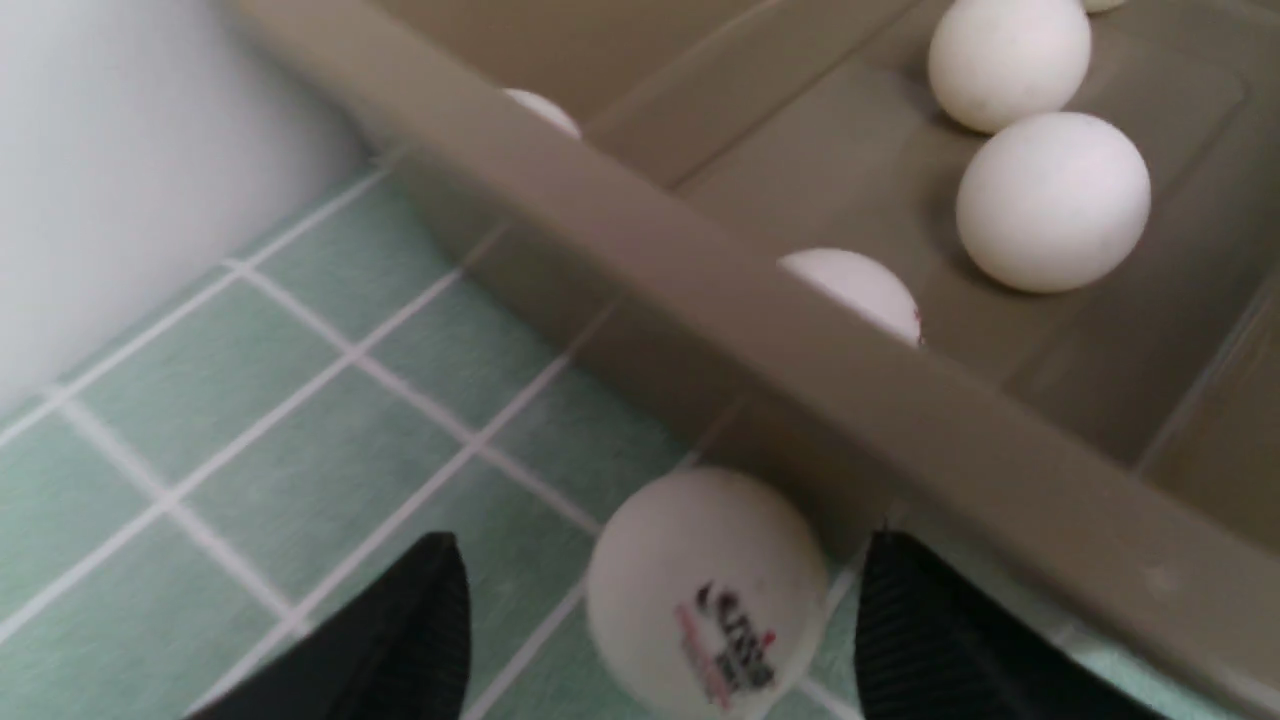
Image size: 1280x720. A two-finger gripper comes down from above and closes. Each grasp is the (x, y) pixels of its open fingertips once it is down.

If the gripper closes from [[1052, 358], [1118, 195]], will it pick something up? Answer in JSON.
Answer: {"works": true}

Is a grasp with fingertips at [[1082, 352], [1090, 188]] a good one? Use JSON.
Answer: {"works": true}

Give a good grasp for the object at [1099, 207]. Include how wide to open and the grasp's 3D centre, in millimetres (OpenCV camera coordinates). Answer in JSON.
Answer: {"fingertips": [[866, 179], [1221, 281]], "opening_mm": 87, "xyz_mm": [98, -36, 227]}

